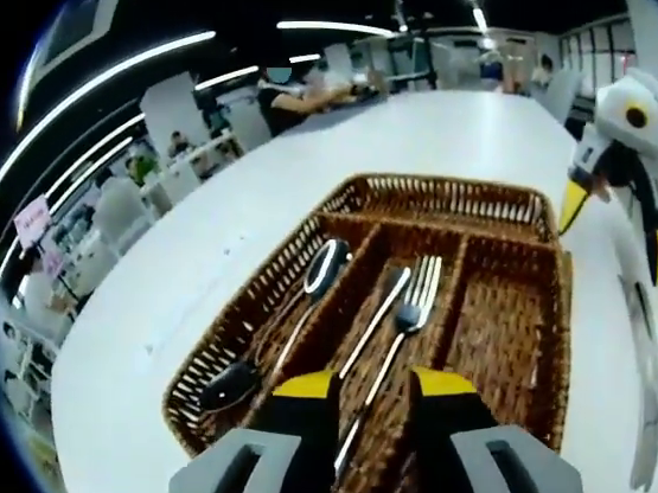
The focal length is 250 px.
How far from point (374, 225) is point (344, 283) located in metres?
0.05

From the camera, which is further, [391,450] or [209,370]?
[209,370]

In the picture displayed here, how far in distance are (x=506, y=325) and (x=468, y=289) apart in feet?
0.12

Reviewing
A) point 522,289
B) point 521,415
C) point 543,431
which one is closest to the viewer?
point 543,431

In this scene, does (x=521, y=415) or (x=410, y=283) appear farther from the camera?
(x=410, y=283)

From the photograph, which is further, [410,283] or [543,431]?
[410,283]

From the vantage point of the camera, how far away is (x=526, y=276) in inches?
5.43

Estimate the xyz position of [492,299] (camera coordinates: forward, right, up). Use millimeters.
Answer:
(143, 112, -35)

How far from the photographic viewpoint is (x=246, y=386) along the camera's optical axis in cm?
14.6

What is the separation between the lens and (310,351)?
0.14m

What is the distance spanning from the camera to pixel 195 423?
139 mm

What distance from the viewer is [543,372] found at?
96mm

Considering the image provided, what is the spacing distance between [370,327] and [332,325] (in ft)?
0.08

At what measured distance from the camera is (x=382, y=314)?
161mm

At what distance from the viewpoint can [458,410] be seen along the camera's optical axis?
61 mm

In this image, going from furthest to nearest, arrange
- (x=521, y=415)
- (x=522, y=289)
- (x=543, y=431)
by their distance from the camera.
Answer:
1. (x=522, y=289)
2. (x=521, y=415)
3. (x=543, y=431)

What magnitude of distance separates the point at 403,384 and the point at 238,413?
4.62 inches

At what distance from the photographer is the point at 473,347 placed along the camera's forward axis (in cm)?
12.9

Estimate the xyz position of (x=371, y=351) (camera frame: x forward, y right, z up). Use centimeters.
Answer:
(15.0, 2.7, -6.8)

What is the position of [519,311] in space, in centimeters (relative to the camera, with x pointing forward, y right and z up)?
(13.1, 12.9, -4.2)

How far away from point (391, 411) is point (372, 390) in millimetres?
18

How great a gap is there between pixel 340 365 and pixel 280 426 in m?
0.09

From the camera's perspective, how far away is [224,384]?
14.7cm
